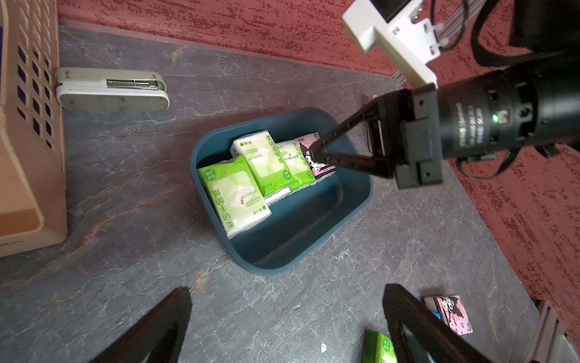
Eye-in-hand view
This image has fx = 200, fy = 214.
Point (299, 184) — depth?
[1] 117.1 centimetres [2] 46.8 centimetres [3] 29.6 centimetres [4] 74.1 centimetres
[3]
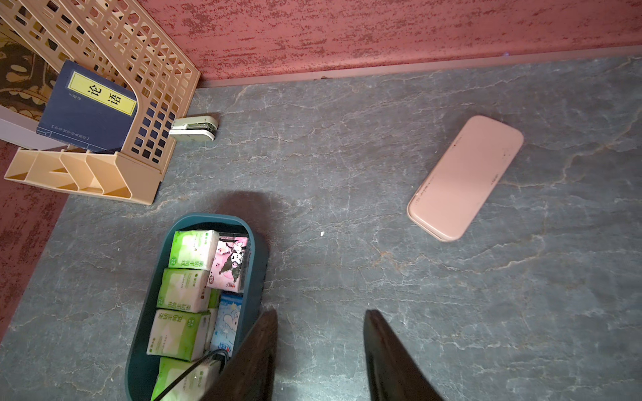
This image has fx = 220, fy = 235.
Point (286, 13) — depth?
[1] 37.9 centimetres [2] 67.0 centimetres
[1]
